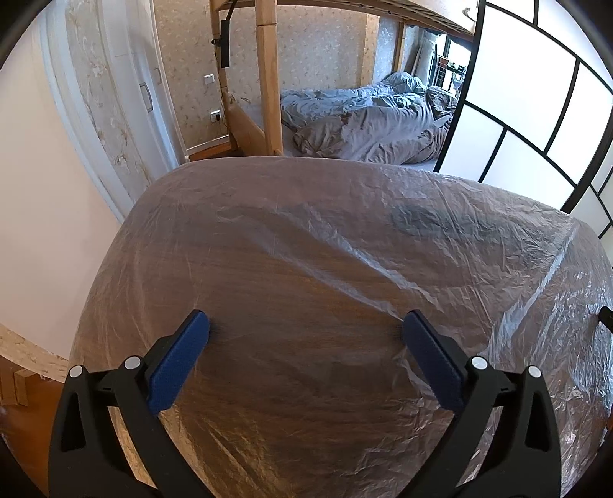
Taking the wooden table @ column 291, row 383 as the reference, how far behind it is the spot at pixel column 484, row 218 in depth? Give it in centimetres. No need to be exact.
Roughly 6 centimeters.
Checking: how far is the spot at pixel column 335, row 376 from my camera right now? Give it in centimetres. No need to be exact.
About 10 centimeters from the camera.
Work out how far the spot at pixel column 424, row 68 is from the spot at pixel column 264, row 268. Give it in centimetres. No need to be exact.
That's roughly 312 centimeters.
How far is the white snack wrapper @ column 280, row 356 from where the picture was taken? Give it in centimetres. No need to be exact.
I'd need a view that shows the white snack wrapper, and this one doesn't.
